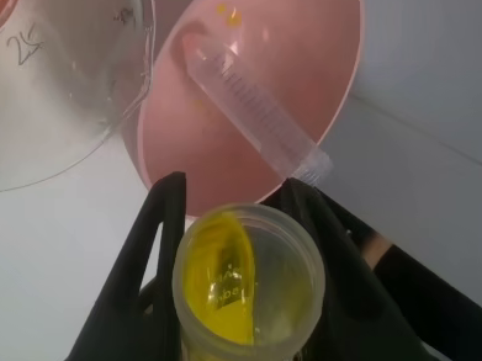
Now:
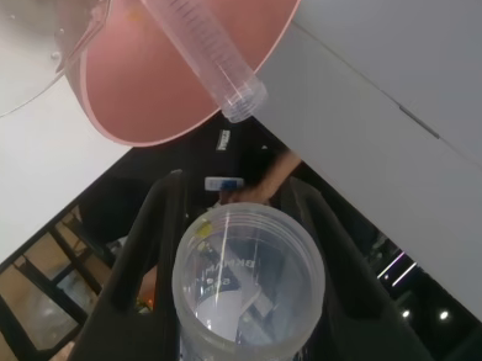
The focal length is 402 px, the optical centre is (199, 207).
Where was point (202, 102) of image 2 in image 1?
[267, 177]
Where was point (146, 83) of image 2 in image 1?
[210, 162]
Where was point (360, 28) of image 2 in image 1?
[429, 96]
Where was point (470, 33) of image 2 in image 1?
out of view
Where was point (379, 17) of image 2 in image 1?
[447, 81]
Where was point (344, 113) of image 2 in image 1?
[428, 185]
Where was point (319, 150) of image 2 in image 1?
[407, 229]
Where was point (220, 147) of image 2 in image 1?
hidden
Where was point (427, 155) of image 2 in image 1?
out of view
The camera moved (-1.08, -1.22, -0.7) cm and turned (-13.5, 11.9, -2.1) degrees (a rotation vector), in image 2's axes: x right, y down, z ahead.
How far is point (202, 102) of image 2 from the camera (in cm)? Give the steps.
In image 1: (267, 177)
Lens distortion: small
Without the rotation = (267, 177) rotated by (13.5, -11.9, 2.1) degrees = (187, 80)
Disparity in y = 80 - 102 = -22 px
Pixels from centre = 80 - 207 = -127 px
Depth = (focal length * move down - pixels from centre * move ahead) / disparity = (402 * (-1.22) - (-127) * (-0.7)) / (-22) = (-490.44 - 88.9) / (-22) = -579.34 / (-22) = 26.3 cm
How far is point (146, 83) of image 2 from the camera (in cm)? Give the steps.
In image 1: (210, 162)
Lens distortion: small
Without the rotation = (210, 162) rotated by (13.5, -11.9, 2.1) degrees = (127, 59)
Disparity in y = 59 - 83 = -24 px
Pixels from centre = 59 - 207 = -148 px
Depth = (focal length * move down - pixels from centre * move ahead) / disparity = (402 * (-1.22) - (-148) * (-0.7)) / (-24) = (-490.44 - 103.6) / (-24) = -594.04 / (-24) = 24.8 cm
